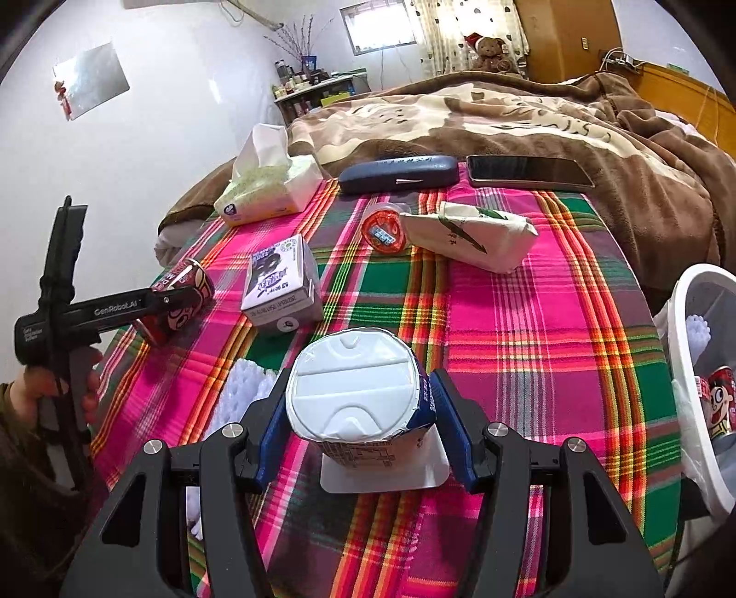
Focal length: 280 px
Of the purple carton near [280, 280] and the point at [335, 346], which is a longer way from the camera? purple carton near [280, 280]
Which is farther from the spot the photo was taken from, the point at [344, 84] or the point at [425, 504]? point at [344, 84]
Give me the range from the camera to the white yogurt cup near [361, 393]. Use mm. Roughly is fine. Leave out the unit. 89
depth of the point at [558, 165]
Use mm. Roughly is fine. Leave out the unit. 256
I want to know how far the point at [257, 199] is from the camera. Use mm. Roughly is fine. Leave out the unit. 337
